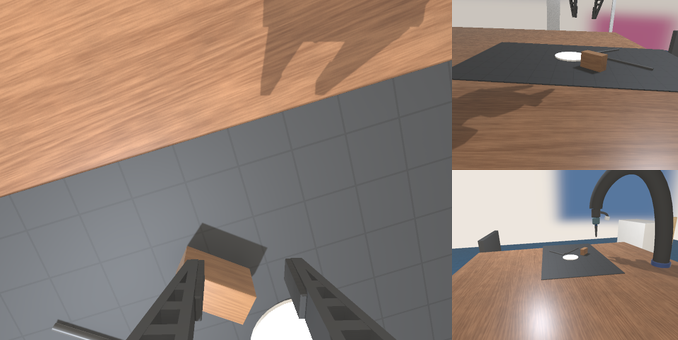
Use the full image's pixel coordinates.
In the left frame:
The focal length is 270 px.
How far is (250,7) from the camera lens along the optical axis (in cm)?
19.7

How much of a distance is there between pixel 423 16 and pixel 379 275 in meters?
0.22

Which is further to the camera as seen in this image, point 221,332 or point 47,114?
point 221,332

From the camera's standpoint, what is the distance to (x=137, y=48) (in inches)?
7.82

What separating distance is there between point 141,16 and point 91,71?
55mm

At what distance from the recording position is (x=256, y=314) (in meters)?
0.25

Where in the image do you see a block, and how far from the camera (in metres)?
(224, 286), 0.196 metres

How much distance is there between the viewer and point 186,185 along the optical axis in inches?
8.61

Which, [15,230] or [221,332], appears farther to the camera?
[221,332]

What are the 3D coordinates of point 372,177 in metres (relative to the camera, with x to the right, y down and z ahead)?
(0.124, 0.006, 0.226)

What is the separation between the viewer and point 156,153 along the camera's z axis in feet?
0.70

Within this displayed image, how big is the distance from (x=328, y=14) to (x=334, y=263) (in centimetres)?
20.5

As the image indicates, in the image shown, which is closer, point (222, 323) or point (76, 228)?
point (76, 228)

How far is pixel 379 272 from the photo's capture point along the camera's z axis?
0.24 m

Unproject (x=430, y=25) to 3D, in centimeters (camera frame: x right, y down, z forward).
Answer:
(15.8, -11.1, 20.6)

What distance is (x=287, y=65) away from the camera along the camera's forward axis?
207 millimetres

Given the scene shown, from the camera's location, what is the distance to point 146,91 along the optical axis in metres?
0.20

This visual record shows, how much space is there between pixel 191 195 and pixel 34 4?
177 millimetres
